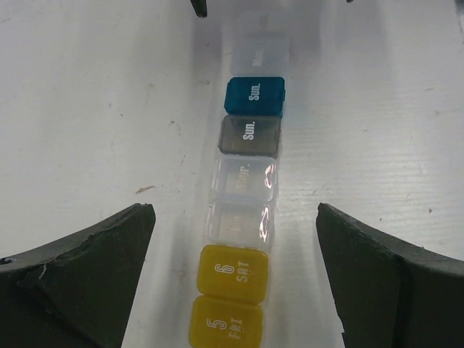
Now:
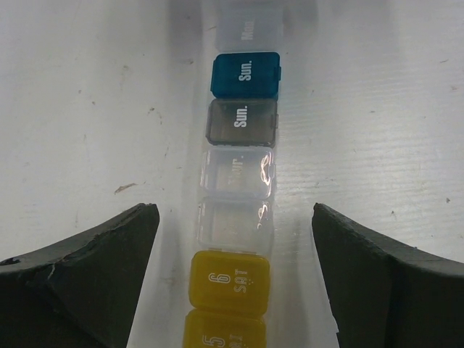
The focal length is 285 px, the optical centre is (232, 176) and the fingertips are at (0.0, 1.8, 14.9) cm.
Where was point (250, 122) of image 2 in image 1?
[257, 136]
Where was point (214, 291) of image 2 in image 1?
[219, 280]
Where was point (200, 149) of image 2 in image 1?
[213, 158]
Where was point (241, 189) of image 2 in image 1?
[246, 193]
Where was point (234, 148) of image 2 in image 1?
[242, 158]
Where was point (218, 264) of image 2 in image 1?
[224, 256]
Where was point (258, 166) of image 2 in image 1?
[262, 173]
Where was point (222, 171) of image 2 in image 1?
[230, 177]
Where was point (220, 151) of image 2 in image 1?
[230, 160]
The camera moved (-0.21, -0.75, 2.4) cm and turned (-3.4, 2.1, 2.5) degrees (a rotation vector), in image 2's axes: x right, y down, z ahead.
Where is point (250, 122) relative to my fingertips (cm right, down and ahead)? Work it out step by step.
Match in image 1: (257, 136)
Lens distortion: small
Corrected for the turn = (257, 136) rotated by (3.4, -2.1, -2.5) degrees = (245, 118)
Parallax in x = 245 - 250 = -5 px, too small to triangulate
Depth ≈ 15.8 cm
Right of the camera = (x - centre x) * depth / focal length = (250 - 232) * 15.8 / 285 = 1.0 cm
Down from the camera = (y - centre y) * depth / focal length = (122 - 176) * 15.8 / 285 = -3.0 cm
From the fingertips = (right, down, depth) - fingertips = (1.0, -3.0, 15.8) - (0.0, 1.8, 14.9) = (1.0, -4.8, 0.9) cm
Would the fingertips close on that exact spot? no
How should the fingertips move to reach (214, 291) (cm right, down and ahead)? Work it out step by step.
Match in image 1: (219, 280)
Lens distortion: small
Corrected for the turn = (219, 280) rotated by (3.4, -2.1, -2.5) degrees = (213, 262)
Parallax in y = 262 - 291 = -29 px
Pixels from centre = 262 - 176 = 86 px
Depth = (focal length * move down - pixels from centre * move ahead) / parallax = (285 * (-0.75) - 86 * 2.4) / (-29) = (-213.75 - 206.4) / (-29) = -420.15 / (-29) = 14.5 cm
Right of the camera = (x - centre x) * depth / focal length = (214 - 232) * 14.5 / 285 = -0.9 cm
Down from the camera = (y - centre y) * depth / focal length = (291 - 176) * 14.5 / 285 = 5.9 cm
From the fingertips = (right, down, depth) - fingertips = (-0.9, 5.9, 14.5) - (0.0, 1.8, 14.9) = (-0.9, 4.1, -0.4) cm
Would the fingertips close on that exact spot? no
